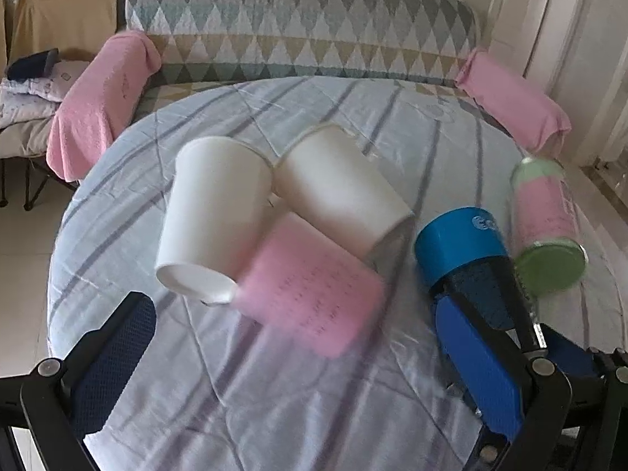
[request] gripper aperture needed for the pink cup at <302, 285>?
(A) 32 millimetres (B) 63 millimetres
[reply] (B)
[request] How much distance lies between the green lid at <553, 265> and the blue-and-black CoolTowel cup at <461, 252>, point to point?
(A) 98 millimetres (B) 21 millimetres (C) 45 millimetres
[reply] (A)
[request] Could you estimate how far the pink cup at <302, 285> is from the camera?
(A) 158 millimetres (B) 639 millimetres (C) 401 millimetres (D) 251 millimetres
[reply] (A)
